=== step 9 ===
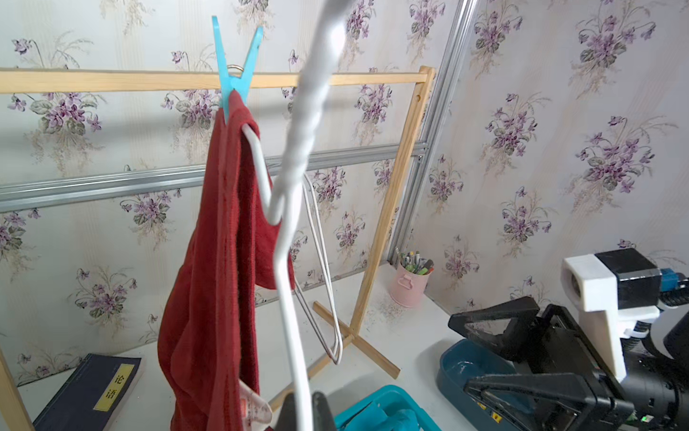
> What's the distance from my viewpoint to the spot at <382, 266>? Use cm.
112.1
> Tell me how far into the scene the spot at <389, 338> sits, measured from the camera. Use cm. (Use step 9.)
85.7
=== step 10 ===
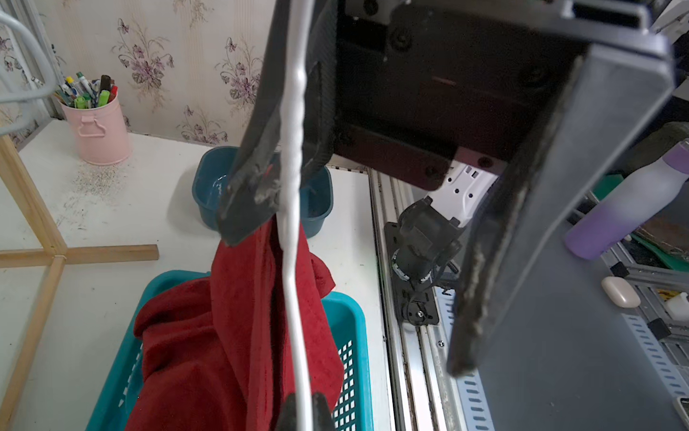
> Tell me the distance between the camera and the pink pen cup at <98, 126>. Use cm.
52.8
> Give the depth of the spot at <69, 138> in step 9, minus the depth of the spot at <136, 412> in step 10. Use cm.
25.4
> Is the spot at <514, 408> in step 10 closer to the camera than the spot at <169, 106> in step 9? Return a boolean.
True
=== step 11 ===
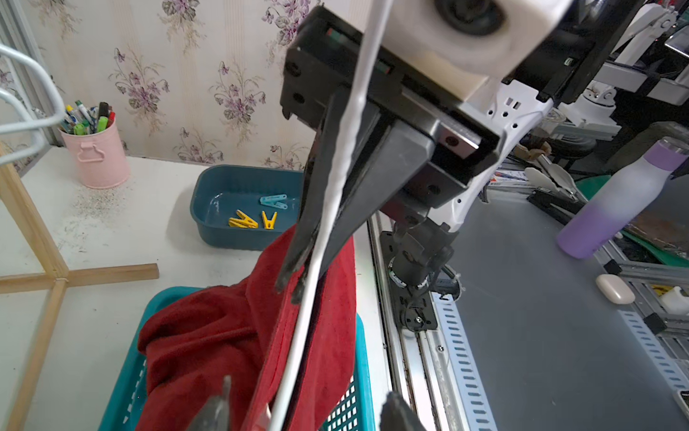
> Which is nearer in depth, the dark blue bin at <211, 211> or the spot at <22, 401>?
spot at <22, 401>
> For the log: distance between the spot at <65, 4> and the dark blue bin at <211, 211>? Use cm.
44.5
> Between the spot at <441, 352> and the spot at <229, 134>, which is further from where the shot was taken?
spot at <229, 134>
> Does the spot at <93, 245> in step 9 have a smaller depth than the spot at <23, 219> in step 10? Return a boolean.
False
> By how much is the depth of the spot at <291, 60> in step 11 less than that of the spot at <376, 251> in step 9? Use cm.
56.3
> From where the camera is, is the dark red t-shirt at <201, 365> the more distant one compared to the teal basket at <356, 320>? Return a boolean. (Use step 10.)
False
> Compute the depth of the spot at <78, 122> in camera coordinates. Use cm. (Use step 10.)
51.3
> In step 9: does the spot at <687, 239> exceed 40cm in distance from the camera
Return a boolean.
True
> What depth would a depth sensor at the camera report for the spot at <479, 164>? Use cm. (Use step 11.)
15.7
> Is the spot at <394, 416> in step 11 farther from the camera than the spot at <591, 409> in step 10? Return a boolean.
False
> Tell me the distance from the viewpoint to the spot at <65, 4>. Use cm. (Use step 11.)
54.9
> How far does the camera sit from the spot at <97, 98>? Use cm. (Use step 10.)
51.1
